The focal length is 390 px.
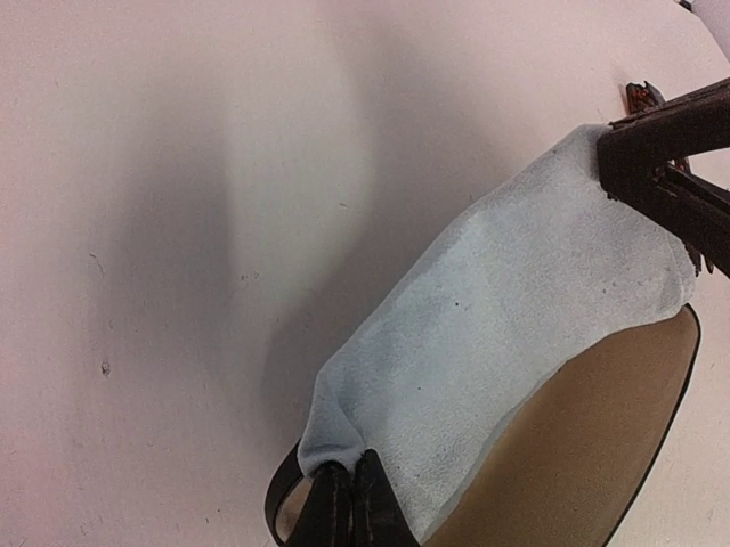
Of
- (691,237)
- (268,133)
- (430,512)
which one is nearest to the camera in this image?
(691,237)

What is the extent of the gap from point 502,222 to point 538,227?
0.011 meters

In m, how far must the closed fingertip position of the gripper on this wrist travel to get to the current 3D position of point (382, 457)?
0.009

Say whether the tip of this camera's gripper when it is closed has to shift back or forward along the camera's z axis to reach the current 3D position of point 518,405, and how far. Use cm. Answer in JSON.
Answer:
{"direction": "forward", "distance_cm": 2.2}

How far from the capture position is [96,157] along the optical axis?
0.446 ft

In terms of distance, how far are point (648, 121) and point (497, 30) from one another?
0.602 feet

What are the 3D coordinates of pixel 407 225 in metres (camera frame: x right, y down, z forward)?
(0.021, -0.017, 0.156)

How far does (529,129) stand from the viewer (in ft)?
0.610

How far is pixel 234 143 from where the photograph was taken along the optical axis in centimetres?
15.0

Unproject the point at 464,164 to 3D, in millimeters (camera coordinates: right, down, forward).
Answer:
(50, -47, 170)

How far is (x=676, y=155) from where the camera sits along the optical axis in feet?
0.209

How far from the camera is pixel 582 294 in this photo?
10.6 cm

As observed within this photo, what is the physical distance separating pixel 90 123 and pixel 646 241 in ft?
0.708

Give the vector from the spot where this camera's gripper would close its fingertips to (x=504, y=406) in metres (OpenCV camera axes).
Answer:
(0.048, -0.009, 0.019)

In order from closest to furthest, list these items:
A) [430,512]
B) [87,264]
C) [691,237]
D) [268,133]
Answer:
[691,237]
[430,512]
[87,264]
[268,133]

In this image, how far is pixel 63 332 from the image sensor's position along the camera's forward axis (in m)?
0.118

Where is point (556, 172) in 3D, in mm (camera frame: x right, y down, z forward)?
(53, -25, 91)

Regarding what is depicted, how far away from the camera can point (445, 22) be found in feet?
0.644

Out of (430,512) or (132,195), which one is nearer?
(430,512)

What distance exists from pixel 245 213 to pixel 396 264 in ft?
0.200

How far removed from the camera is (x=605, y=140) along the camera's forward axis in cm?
7.9

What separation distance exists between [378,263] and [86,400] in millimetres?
124

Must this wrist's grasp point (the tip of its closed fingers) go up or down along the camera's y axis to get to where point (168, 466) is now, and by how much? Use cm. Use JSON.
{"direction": "down", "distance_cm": 1.8}

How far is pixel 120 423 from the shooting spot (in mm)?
115

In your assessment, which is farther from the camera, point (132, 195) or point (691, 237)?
point (132, 195)

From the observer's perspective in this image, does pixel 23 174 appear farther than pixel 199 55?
No

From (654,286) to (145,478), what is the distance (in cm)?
18.1
